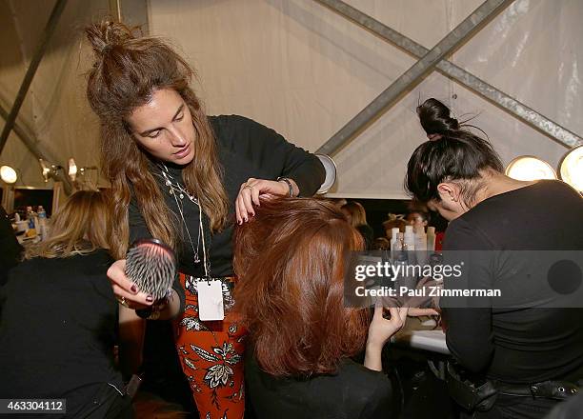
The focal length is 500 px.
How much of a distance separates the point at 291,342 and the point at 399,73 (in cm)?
204

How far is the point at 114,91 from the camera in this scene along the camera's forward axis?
1.20m

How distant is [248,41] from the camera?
3150 mm

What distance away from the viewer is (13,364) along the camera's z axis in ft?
4.38

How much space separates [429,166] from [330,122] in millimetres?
1723

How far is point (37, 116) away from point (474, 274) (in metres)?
4.33

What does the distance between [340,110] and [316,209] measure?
1.87 m

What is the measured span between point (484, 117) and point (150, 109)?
73.3 inches

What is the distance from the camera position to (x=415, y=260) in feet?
7.39

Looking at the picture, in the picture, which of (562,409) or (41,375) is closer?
(562,409)

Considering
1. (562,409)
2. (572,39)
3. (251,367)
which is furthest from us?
(572,39)

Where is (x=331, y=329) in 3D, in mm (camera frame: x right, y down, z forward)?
(86, 261, 1078)

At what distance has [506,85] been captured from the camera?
245 cm

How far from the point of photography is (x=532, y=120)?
2.33m

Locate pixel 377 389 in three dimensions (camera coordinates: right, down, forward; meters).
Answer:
(0.18, 0.38, 1.05)

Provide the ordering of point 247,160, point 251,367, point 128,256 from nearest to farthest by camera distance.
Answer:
point 128,256
point 251,367
point 247,160

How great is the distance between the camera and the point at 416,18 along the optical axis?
259 cm

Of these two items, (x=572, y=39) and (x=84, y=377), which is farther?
(x=572, y=39)

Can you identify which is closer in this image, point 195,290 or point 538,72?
point 195,290

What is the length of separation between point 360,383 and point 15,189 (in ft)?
13.2

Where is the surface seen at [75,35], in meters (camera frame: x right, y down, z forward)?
(-1.71, -1.38, 3.94)

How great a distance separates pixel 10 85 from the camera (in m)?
4.50

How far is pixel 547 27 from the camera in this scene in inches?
91.5
